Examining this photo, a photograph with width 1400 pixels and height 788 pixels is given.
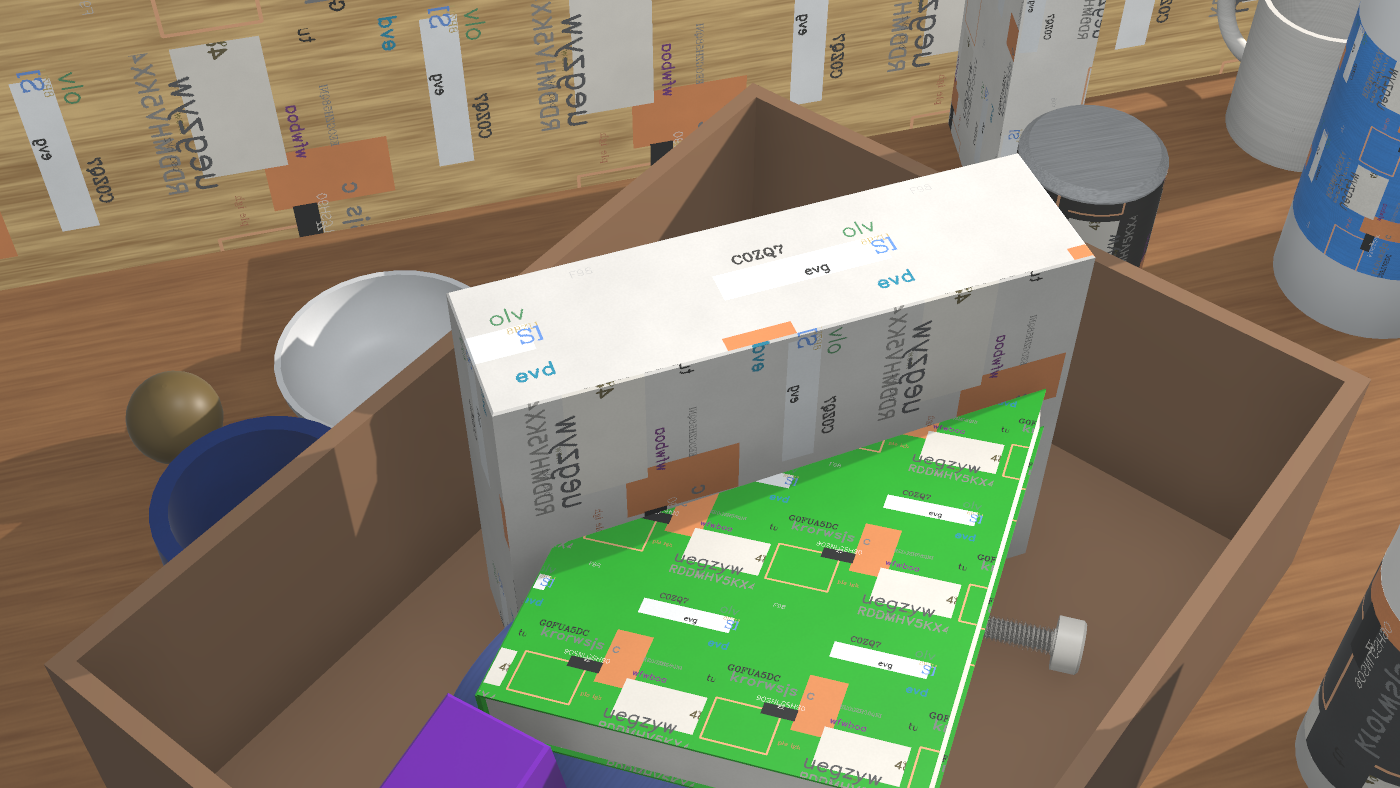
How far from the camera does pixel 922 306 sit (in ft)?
2.007

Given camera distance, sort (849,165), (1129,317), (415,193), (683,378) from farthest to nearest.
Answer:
(415,193), (849,165), (1129,317), (683,378)

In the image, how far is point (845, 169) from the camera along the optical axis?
2.553ft

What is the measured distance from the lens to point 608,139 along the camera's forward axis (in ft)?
3.999

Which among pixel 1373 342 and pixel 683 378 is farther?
pixel 1373 342

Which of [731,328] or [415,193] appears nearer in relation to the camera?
[731,328]

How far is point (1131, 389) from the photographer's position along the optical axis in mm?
747

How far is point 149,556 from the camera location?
76.1 centimetres

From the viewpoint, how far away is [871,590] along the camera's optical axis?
0.610m

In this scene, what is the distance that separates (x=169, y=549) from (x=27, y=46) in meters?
0.476

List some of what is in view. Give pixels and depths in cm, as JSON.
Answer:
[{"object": "bolt", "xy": [1056, 640], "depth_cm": 70.4}, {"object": "ball", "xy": [172, 414], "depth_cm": 76.7}]

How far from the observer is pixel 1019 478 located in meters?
0.642

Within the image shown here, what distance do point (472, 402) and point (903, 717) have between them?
0.620 ft

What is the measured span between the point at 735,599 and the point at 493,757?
0.339 feet

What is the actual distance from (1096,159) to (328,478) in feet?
1.169

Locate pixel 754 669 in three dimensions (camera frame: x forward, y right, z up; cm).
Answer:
(59.0, 1.9, -9.4)

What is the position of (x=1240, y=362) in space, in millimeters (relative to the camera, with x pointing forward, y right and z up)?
(698, 219, 13)

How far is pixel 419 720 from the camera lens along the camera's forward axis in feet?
2.306
